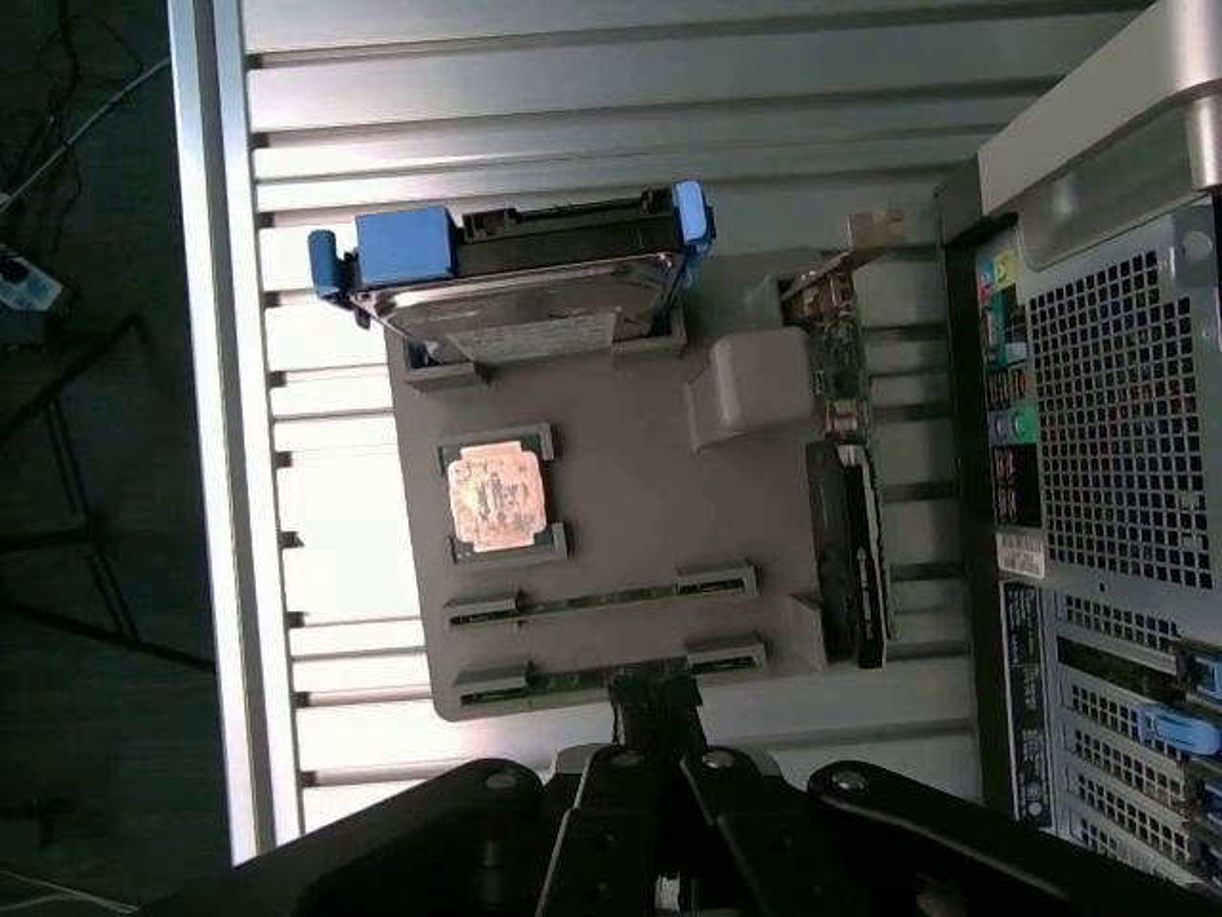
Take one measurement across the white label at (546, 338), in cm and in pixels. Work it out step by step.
Actual span ≈ 6.2 cm
Edges: (460, 350), (614, 329)
Span in pixels = √((614 - 460)² + (350 - 329)²) = 155 px
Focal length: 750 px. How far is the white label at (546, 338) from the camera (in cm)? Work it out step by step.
Depth = focal length · actual span / span in pixels = 750 · 6.2 / 155 = 30.0 cm
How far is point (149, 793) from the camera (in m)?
1.208
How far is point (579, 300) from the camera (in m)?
0.245
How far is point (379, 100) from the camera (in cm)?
37.3
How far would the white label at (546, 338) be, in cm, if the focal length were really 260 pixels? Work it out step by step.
Depth = focal length · actual span / span in pixels = 260 · 6.2 / 155 = 10.4 cm
